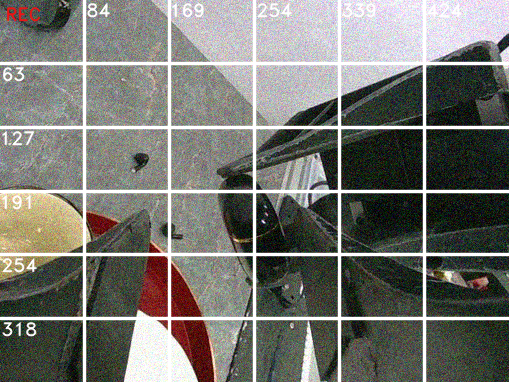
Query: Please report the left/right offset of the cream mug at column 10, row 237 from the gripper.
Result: From here, 183mm left.
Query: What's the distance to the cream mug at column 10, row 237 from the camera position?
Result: Estimated at 299mm.
